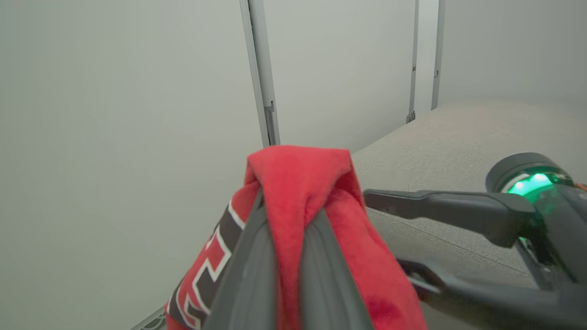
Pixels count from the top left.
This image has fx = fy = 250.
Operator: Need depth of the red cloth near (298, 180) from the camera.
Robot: Approx. 8.4 centimeters.
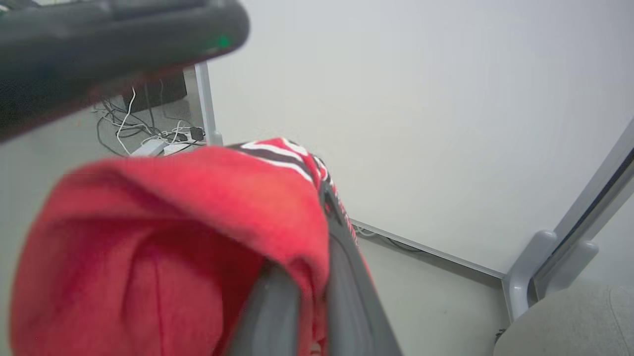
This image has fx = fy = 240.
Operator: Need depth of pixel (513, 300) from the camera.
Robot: Approx. 54.8 centimeters.
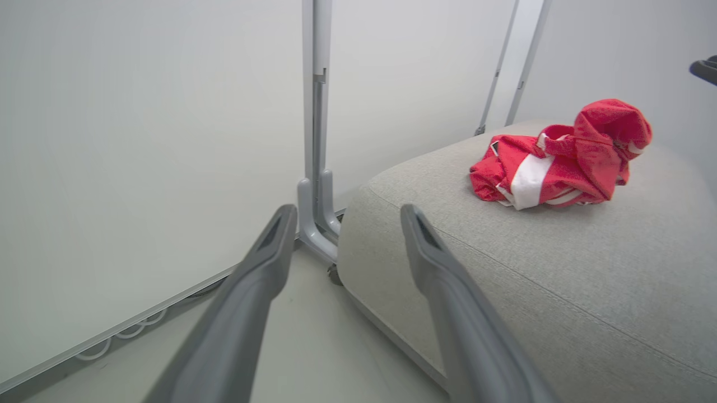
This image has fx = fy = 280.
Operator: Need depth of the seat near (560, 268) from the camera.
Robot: Approx. 31.0 centimeters.
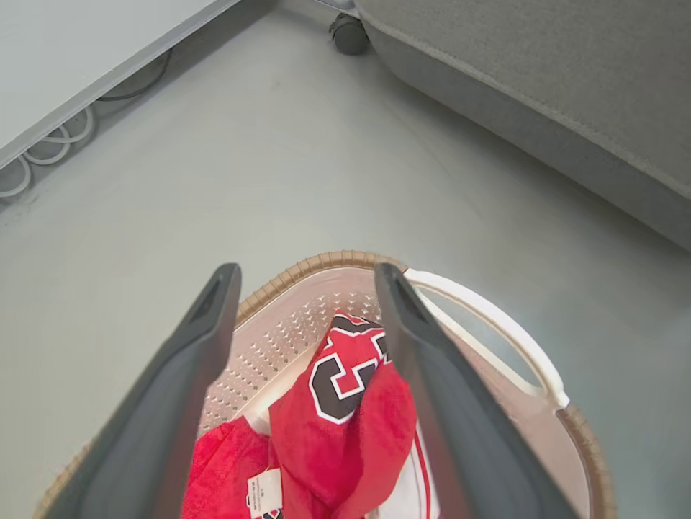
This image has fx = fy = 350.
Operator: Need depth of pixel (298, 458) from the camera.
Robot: Approx. 23.1 centimeters.
